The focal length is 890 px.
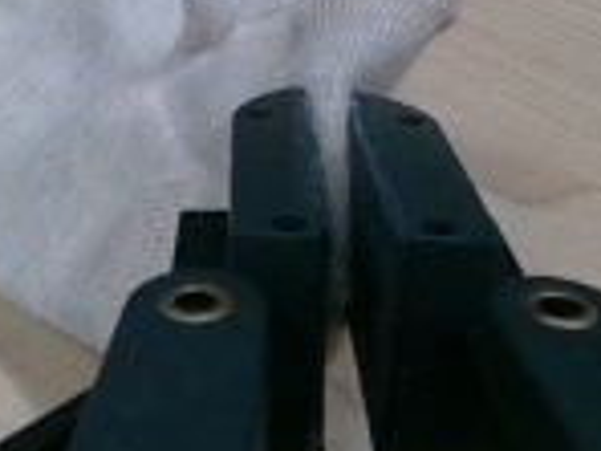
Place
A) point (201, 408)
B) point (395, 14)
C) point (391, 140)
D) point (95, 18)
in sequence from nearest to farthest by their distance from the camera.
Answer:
point (201, 408) < point (391, 140) < point (395, 14) < point (95, 18)

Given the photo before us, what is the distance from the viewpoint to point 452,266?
3.00 inches

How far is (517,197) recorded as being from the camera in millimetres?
173

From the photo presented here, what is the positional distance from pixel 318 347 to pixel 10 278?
3.54 inches

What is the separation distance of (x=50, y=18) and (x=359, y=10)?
0.079m

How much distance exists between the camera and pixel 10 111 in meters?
0.168

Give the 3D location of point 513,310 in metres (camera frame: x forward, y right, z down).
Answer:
(0.072, 0.017, 0.007)

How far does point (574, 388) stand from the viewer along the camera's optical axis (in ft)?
0.208

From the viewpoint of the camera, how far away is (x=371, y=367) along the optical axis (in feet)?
0.286

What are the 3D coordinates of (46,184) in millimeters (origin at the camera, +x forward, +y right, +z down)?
(153, -45, -7)

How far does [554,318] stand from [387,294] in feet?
0.049

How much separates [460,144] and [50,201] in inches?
3.23

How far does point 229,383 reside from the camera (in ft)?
0.209

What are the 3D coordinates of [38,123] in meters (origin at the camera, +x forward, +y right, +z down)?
(0.165, -0.050, -0.019)

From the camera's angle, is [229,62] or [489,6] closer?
[229,62]

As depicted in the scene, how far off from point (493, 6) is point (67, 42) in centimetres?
9.9

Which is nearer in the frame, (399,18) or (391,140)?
(391,140)

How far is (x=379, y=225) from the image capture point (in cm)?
8.5

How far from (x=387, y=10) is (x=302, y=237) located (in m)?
0.055

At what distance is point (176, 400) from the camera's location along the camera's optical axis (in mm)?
62

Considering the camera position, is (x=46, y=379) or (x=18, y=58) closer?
(x=46, y=379)

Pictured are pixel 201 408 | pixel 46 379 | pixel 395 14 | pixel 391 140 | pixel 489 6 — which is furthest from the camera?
pixel 489 6

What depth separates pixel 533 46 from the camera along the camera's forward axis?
0.650 ft
